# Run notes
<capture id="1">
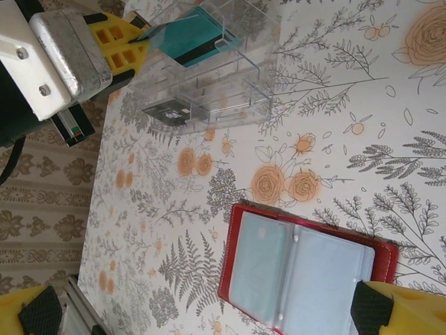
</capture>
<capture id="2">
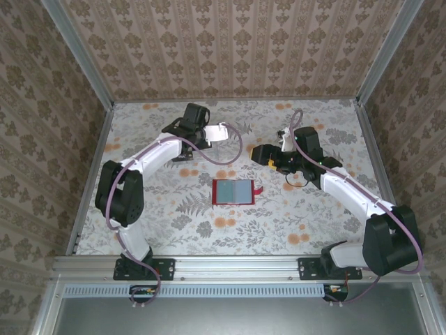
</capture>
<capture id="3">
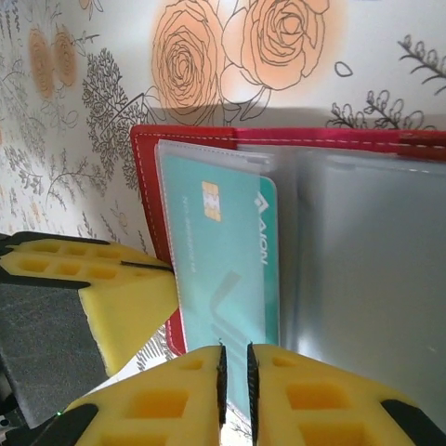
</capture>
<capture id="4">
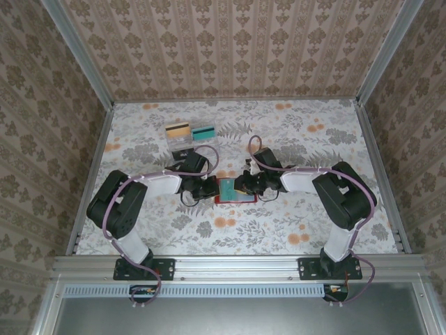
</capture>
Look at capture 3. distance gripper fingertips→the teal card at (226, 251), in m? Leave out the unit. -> 0.031
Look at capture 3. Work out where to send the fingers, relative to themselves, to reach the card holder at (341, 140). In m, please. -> right by 0.024 / up by 0.054 / forward by 0.013
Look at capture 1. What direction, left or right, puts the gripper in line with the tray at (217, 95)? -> right
